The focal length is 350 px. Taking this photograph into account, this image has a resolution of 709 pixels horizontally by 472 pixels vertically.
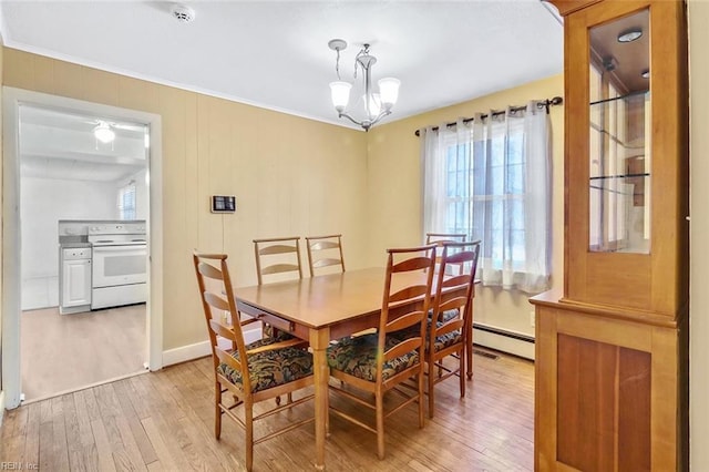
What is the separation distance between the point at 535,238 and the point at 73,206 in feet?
26.2

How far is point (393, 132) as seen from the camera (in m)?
4.05

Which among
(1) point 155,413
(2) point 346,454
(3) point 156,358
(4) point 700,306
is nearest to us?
(4) point 700,306

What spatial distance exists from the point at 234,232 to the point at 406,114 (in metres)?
2.17

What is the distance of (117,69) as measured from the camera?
259 centimetres

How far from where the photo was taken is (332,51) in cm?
233

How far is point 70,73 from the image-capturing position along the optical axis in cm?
242

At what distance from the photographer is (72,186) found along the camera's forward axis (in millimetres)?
6848

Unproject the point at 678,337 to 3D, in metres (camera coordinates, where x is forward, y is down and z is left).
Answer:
(1.10, 0.32, -1.01)

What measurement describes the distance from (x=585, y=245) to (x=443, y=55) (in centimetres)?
171

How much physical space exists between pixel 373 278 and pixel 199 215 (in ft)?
5.31

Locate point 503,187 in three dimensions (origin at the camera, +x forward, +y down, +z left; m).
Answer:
(3.04, -0.42, -1.29)

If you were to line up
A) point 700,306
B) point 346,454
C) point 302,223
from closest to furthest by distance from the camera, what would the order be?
point 700,306
point 346,454
point 302,223

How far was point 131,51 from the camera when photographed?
2.34 metres

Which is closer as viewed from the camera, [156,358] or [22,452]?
[22,452]

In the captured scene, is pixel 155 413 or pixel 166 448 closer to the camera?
pixel 166 448

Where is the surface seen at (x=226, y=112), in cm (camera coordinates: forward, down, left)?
(319, -112, 116)

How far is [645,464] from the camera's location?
118cm

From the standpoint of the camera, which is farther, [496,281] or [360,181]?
[360,181]

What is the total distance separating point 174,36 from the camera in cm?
215

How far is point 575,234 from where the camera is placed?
1.31 meters

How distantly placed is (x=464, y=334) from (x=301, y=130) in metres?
2.61

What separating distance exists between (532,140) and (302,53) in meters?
1.89
